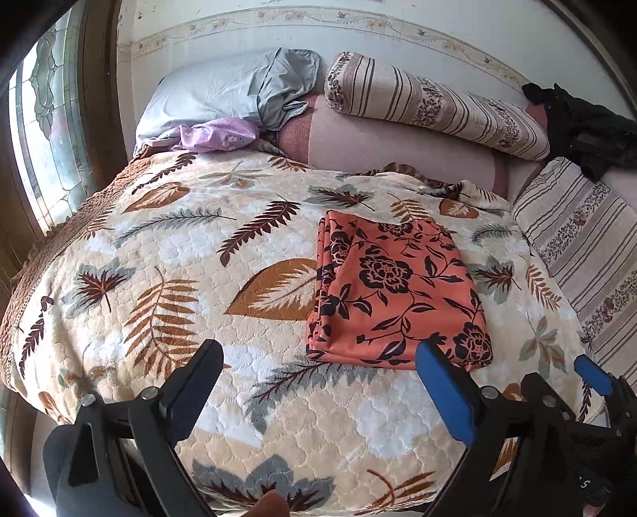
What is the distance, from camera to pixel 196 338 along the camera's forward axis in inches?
10.20

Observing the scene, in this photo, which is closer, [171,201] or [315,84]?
[171,201]

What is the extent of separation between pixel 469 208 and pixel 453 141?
222 mm

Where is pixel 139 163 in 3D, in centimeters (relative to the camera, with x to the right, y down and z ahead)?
(-57.1, -35.5, 57.0)

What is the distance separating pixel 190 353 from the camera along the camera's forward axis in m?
0.244

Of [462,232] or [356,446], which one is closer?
[356,446]

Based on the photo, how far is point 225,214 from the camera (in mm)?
442

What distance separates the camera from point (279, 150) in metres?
0.643

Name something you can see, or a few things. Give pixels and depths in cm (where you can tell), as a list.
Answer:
- purple cloth (215,135): 54.0 cm
- grey pillow (223,91): 57.6 cm
- stained-glass window (48,131)
- leaf-patterned blanket (167,246): 36.4 cm

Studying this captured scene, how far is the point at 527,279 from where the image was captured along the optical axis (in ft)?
1.374

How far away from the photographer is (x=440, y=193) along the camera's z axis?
0.608 m

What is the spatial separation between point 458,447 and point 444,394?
21.7 centimetres

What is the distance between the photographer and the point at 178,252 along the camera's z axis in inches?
14.05

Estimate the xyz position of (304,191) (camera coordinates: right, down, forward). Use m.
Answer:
(-0.030, -0.187, 0.534)

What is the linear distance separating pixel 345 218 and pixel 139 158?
746 mm

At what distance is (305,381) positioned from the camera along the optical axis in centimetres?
24.2
